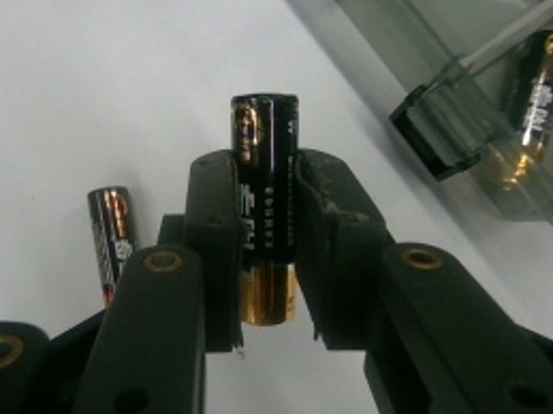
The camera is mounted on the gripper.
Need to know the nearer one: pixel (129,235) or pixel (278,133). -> Pixel (278,133).
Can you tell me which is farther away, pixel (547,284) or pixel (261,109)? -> Pixel (547,284).
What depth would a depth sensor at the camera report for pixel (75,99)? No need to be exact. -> 16 centimetres.
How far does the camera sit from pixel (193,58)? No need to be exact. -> 16 centimetres.
